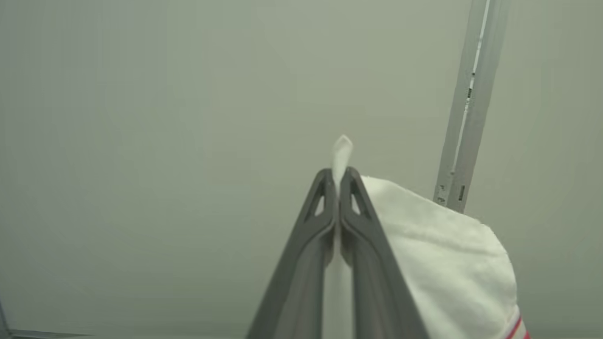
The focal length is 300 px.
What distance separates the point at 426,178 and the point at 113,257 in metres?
0.652

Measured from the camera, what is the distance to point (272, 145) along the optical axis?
57.2 cm

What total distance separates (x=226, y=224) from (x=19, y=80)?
0.442 m

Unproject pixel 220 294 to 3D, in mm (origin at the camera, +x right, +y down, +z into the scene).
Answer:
(-168, 263, 644)

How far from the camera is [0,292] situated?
0.647 metres

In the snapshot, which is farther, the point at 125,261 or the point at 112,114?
the point at 125,261

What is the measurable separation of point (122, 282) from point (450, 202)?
69.9 cm

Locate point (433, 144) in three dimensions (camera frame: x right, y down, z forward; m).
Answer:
(0.264, -0.050, 0.571)

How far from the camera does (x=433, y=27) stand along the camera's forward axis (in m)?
0.513

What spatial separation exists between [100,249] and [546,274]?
96.6 centimetres

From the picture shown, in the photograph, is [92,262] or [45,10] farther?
[92,262]

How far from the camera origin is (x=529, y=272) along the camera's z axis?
0.630 m

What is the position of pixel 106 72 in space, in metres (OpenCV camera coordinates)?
(-0.341, -0.170, 0.536)

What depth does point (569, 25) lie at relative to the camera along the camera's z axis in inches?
19.61

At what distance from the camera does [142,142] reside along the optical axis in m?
0.569

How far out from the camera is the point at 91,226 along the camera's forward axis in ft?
1.995

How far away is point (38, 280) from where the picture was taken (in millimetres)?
638

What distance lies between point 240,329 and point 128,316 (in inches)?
9.28

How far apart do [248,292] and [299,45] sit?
1.660 ft

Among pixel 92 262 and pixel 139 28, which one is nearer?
pixel 139 28

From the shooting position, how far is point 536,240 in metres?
0.613
